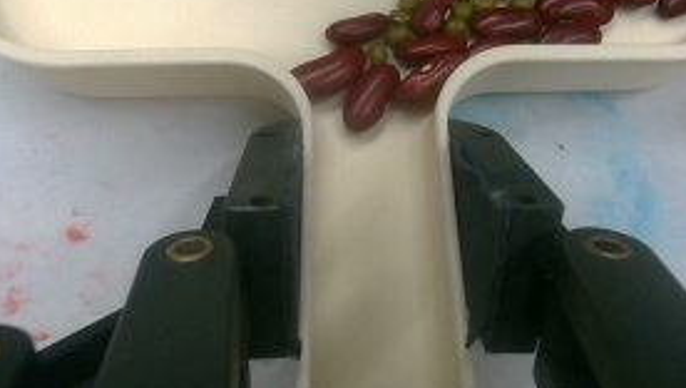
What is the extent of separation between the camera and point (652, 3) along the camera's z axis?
0.114m

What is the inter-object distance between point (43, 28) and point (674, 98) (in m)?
0.137

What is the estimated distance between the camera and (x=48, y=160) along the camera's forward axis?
0.116 meters

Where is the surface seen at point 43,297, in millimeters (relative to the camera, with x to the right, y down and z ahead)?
(-61, 21, 108)

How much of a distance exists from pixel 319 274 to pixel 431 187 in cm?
2.7

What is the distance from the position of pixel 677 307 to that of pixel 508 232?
20 mm

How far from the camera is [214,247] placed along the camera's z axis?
0.223 ft

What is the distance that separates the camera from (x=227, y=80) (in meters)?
0.095

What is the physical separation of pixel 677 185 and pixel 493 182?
62mm

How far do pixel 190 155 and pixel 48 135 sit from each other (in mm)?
32

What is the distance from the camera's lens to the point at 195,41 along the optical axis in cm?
11.6

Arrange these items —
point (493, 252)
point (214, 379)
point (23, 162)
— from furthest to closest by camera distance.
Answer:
point (23, 162) > point (493, 252) > point (214, 379)

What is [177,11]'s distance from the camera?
119 millimetres

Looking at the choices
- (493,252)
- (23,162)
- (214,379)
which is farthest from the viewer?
(23,162)

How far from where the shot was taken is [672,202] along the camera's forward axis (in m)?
0.111

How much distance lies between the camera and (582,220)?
4.35 inches

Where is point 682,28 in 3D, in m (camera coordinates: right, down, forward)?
(0.071, -0.035, 0.112)

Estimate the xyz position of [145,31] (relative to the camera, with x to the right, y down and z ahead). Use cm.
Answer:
(-4.2, -3.5, 11.6)

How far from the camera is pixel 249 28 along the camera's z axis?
0.385 ft

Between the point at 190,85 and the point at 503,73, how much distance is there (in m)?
0.056

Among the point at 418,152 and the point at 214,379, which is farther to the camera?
the point at 418,152

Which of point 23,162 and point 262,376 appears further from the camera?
point 23,162

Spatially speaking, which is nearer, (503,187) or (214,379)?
(214,379)
